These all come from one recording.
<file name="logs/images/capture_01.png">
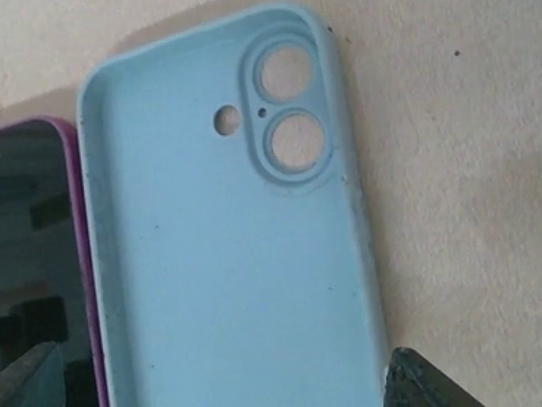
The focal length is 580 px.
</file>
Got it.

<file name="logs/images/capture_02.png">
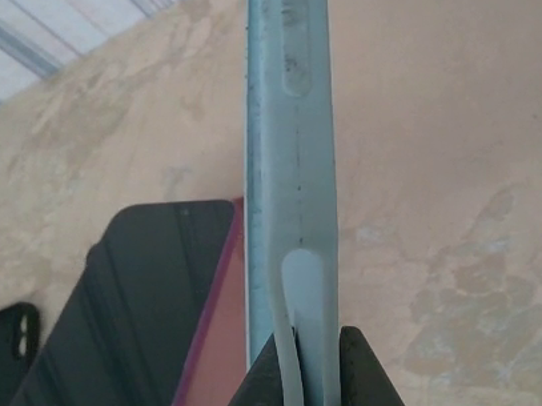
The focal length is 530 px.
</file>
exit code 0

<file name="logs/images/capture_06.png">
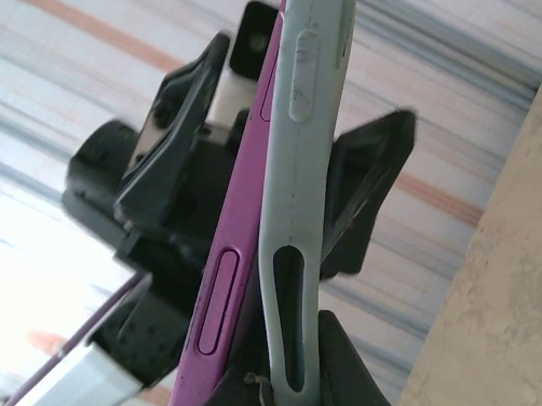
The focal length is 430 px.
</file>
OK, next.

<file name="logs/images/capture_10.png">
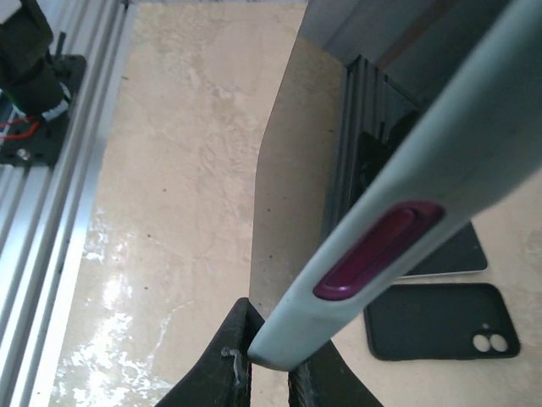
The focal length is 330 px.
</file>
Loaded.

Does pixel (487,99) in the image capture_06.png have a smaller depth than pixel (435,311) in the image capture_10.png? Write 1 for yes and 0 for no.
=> 0
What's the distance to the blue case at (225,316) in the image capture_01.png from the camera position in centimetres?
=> about 15.2 centimeters
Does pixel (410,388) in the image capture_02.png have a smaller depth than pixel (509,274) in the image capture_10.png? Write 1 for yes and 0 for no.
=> 1
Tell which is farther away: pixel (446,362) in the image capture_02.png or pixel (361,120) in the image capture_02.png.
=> pixel (361,120) in the image capture_02.png
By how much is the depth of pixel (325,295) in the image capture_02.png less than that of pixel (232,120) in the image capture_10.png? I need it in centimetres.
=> 39.4 centimeters
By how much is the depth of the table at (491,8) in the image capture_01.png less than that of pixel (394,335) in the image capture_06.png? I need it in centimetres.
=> 62.1 centimeters
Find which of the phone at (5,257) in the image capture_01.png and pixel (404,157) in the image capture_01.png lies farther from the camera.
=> the phone at (5,257) in the image capture_01.png
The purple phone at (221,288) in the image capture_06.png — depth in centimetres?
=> about 8.5 centimeters
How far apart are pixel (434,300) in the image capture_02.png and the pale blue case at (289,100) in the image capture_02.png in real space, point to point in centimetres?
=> about 24.7 centimeters
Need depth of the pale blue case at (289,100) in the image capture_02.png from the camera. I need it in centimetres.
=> about 7.2 centimeters
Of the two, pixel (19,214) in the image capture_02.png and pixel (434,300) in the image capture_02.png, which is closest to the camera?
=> pixel (434,300) in the image capture_02.png
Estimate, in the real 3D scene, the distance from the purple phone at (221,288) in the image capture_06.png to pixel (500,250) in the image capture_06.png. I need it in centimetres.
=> about 60.0 centimeters
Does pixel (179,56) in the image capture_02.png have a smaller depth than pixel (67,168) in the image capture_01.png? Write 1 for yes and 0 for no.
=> 0
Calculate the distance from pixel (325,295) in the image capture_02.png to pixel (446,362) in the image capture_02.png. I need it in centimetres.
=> about 23.6 centimeters
